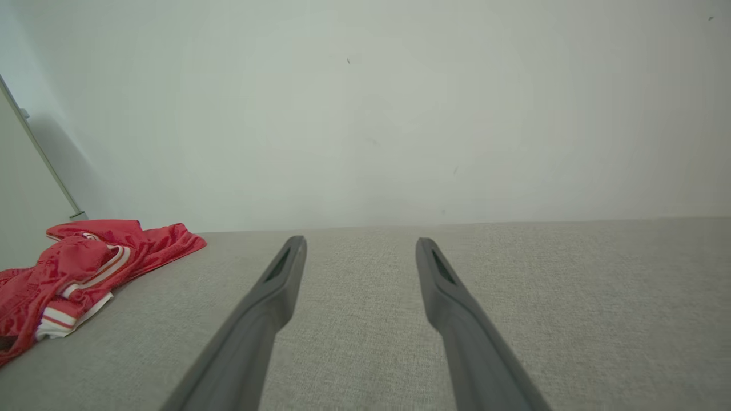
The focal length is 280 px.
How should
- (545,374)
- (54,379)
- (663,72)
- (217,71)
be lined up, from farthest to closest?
(217,71) → (663,72) → (54,379) → (545,374)

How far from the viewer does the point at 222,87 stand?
656mm

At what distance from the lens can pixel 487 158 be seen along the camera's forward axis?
1.798 ft

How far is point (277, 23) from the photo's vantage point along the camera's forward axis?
55.4 centimetres

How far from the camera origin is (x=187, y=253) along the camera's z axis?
444mm

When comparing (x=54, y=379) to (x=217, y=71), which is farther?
(x=217, y=71)

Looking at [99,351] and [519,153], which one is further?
[519,153]

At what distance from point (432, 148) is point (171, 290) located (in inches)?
19.85

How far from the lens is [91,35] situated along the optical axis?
68.1cm

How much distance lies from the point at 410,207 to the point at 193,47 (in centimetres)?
62.1

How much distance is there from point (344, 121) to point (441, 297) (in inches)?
22.76

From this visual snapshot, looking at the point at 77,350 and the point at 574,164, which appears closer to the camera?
the point at 77,350

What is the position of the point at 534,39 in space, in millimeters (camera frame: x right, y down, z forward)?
(274, -306, 441)

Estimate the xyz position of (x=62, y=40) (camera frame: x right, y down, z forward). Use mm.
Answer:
(-828, -516, 708)

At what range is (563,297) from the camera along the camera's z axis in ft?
0.70

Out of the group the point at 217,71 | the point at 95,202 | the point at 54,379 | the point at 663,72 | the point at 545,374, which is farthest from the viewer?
the point at 95,202

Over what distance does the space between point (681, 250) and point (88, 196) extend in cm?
157.5

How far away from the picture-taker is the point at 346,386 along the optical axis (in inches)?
7.34

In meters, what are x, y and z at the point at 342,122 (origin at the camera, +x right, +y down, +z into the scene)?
(-0.050, -0.229, 0.603)

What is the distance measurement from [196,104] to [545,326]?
33.12 inches

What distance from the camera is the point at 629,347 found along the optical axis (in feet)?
0.55

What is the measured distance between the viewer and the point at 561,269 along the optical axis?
0.795 feet

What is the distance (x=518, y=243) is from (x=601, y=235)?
81mm
